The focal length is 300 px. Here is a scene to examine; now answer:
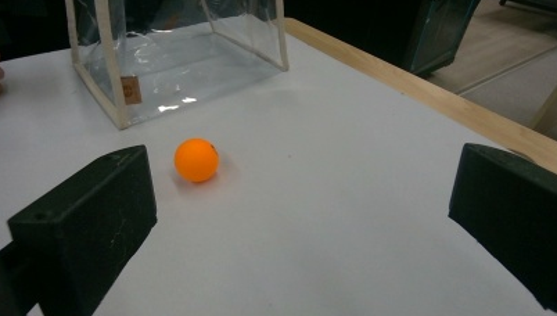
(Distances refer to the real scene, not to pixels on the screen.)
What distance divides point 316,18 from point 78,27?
4.911 feet

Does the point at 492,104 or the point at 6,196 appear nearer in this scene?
the point at 6,196

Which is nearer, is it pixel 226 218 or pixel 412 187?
pixel 226 218

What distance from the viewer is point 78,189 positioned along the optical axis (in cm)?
6.1

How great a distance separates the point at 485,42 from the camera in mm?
2310

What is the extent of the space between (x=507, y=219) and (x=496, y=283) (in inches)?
7.39

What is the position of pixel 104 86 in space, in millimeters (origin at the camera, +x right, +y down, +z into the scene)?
(-231, -95, 401)

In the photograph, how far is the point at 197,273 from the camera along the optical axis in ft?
0.72

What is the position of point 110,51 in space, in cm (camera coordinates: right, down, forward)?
(-16.9, -10.6, 30.3)

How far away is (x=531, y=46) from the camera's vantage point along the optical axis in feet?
7.39

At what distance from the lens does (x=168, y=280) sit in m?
0.21

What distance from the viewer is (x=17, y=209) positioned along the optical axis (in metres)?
0.26

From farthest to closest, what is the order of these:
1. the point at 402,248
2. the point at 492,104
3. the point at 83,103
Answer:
the point at 492,104 → the point at 83,103 → the point at 402,248

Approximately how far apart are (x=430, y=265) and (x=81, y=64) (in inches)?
20.42

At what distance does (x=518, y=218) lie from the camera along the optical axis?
0.07 meters

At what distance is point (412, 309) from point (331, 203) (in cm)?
10.2

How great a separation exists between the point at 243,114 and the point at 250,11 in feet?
0.51

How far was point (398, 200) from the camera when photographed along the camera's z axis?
0.888 feet

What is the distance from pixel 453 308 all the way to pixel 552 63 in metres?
2.65

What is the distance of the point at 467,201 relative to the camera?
84 mm

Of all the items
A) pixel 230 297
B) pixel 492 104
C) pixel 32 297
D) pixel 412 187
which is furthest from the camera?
pixel 492 104

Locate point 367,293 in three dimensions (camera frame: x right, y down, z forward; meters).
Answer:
(0.062, 0.094, 0.207)

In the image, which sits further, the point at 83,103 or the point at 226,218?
the point at 83,103
